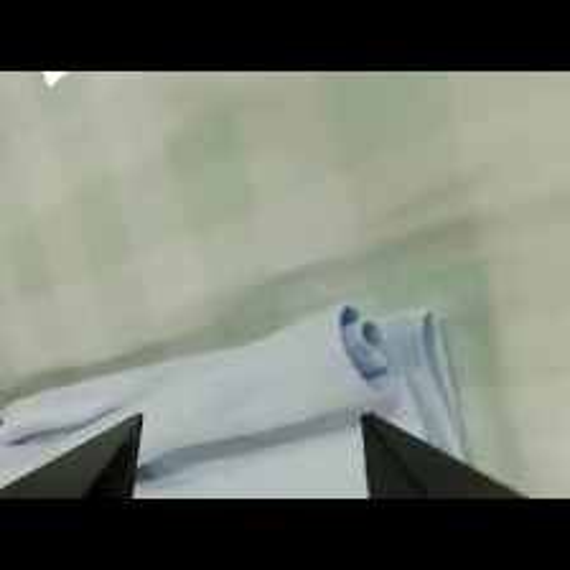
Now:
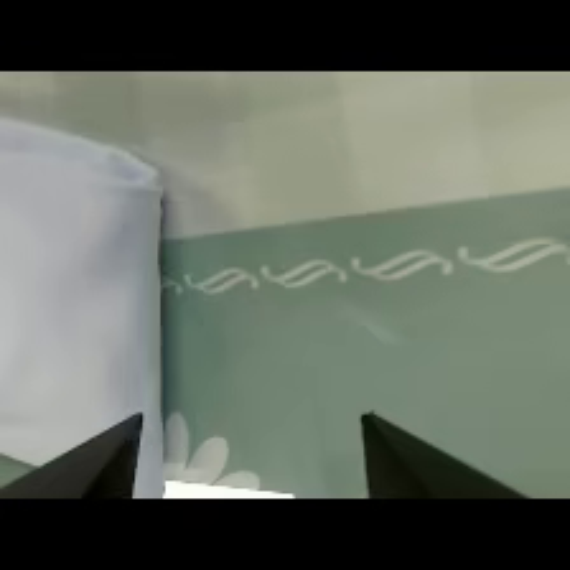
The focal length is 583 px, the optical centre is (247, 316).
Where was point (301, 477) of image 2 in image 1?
out of view
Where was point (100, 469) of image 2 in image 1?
on the gripper
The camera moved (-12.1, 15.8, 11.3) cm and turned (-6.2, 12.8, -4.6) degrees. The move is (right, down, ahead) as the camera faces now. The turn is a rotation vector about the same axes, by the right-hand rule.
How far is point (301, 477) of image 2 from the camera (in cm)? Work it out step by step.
In image 1: out of view, so can't triangulate
Depth ≈ 24.4 cm
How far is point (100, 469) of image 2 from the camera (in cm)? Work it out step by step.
In image 1: it moves with the camera, so can't triangulate
Depth ≈ 15.2 cm
